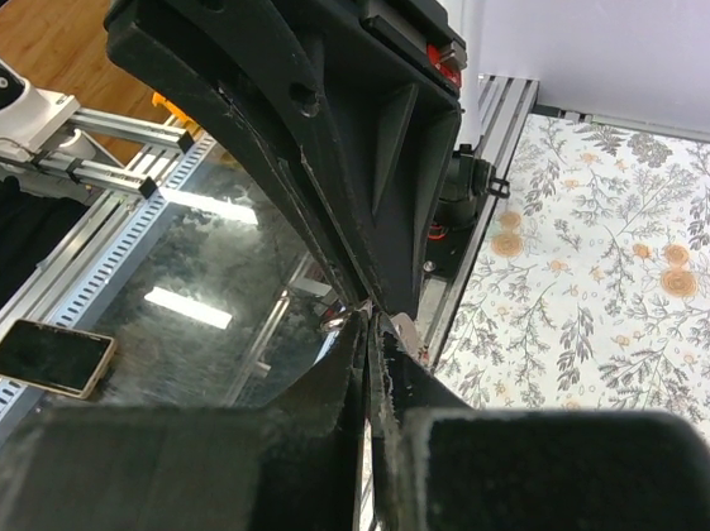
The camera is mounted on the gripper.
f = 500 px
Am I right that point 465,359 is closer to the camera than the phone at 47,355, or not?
Yes.

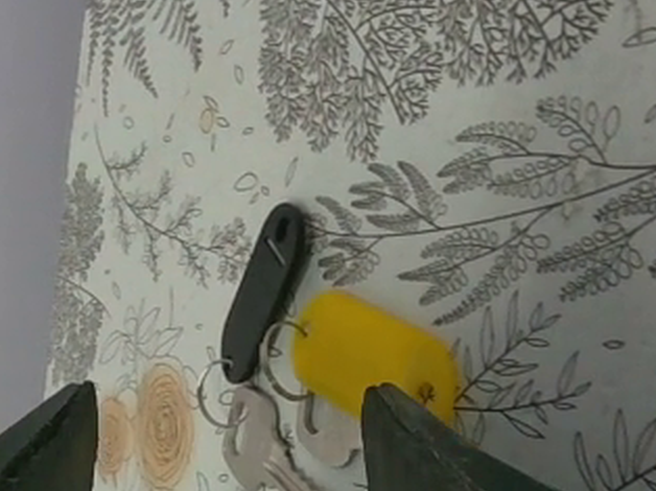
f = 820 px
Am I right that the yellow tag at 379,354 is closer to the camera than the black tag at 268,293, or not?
Yes.

